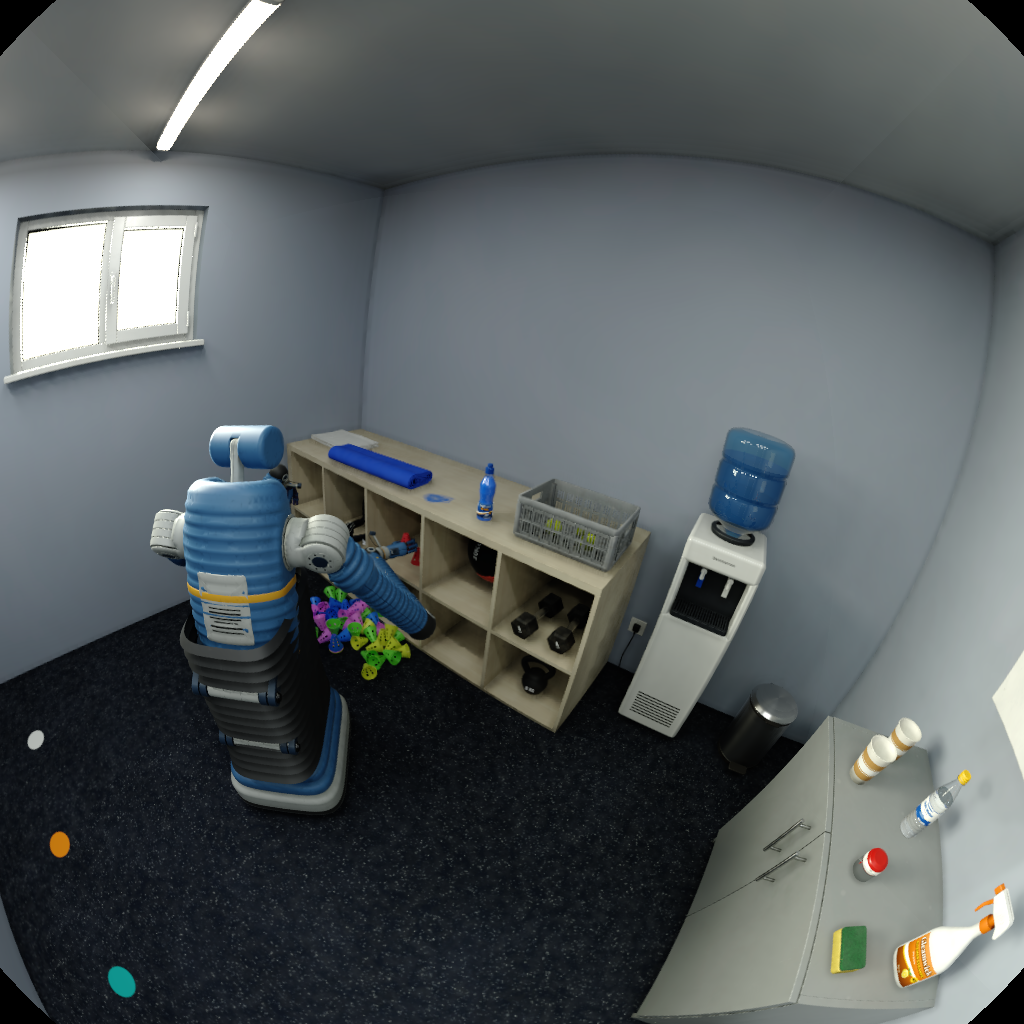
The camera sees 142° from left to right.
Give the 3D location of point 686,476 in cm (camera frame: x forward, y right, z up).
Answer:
(163.2, 73.5, 14.9)

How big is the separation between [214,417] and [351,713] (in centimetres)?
168.7

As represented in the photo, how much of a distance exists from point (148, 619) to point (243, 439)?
182.1 cm

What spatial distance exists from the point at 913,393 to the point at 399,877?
8.223 ft

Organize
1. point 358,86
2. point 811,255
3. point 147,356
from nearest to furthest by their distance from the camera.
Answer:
point 358,86 < point 811,255 < point 147,356

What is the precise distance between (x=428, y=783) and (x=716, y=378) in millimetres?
1944

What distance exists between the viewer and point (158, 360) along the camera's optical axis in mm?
1415

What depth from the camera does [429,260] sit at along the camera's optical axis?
6.668ft

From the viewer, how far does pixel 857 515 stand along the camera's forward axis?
1.240m

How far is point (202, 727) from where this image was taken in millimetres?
1259

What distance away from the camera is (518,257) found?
1748mm

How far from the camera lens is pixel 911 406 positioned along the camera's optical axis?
100.2 cm

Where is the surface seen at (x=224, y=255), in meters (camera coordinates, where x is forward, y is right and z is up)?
(1.475, -1.482, 1.322)

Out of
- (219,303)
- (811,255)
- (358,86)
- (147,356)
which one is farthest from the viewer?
(219,303)

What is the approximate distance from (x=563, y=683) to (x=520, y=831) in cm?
82.0

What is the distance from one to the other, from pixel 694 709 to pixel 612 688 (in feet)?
1.496

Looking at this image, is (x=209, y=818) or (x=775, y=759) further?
(x=775, y=759)

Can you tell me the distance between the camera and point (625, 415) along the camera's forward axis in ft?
5.610

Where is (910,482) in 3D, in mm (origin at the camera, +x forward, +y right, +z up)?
(1071, 1548, 115)

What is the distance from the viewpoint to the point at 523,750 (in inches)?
60.75

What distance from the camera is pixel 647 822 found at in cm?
123.6

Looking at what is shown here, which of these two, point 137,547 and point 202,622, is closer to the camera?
point 202,622

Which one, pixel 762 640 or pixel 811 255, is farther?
pixel 762 640
